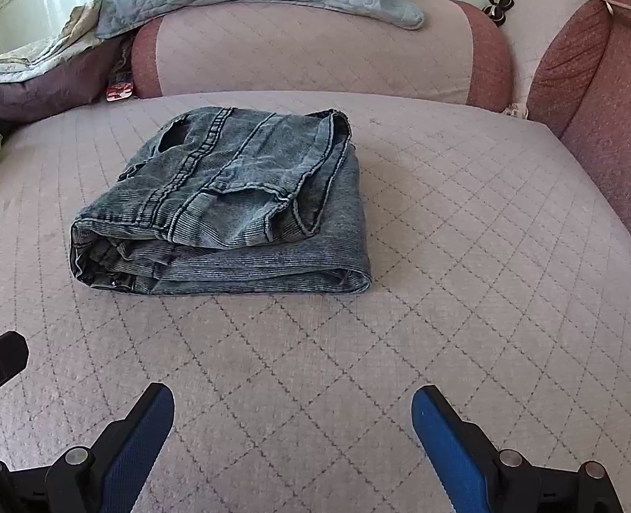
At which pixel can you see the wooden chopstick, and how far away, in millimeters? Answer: I'd need a view that shows the wooden chopstick, and this one doesn't.
Give a pixel on the bed, and its distance along the optical axis in millimeters. Answer: <460, 258>, 258 millimeters
Which is at a greater distance from the camera, pixel <120, 444> or pixel <301, 444>? Tell me briefly. Answer: Probably pixel <301, 444>.
the depth at pixel <109, 163> in millimeters? Answer in a sentence. Answer: It's about 376 millimeters away.
At which pixel can you see the pants, and how far away, in millimeters? Answer: <227, 203>, 221 millimeters
